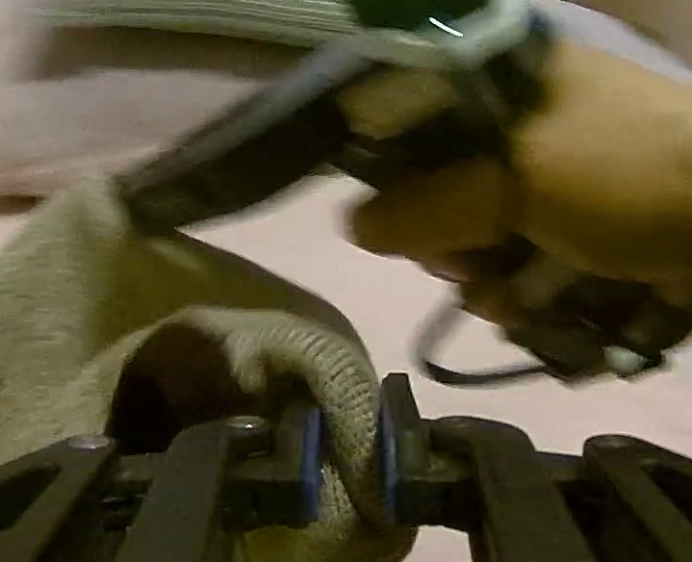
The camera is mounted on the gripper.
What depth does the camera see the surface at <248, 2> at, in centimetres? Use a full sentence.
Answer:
The depth of the surface at <248, 2> is 74.8 centimetres.
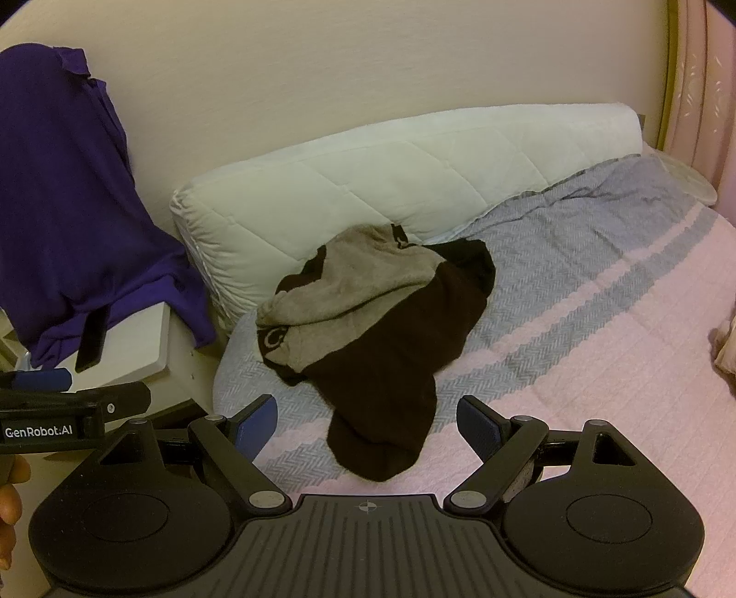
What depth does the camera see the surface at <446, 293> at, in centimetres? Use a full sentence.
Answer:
The depth of the surface at <446, 293> is 56.9 centimetres.
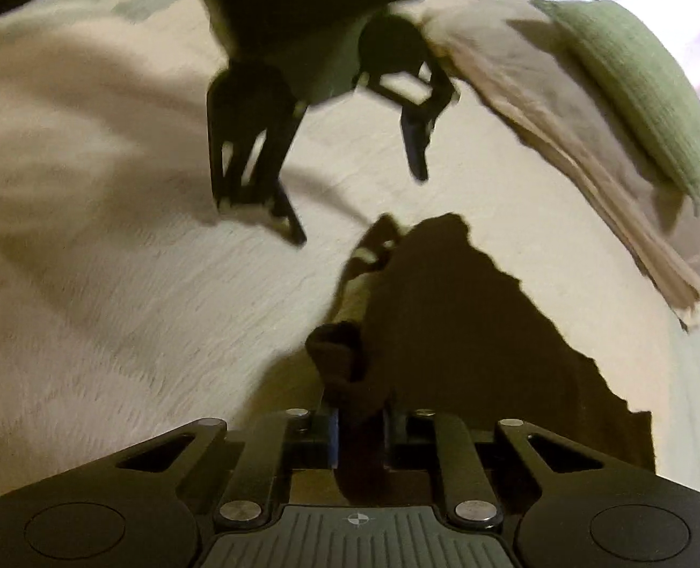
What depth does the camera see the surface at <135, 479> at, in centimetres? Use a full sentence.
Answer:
The depth of the surface at <135, 479> is 5.9 centimetres.
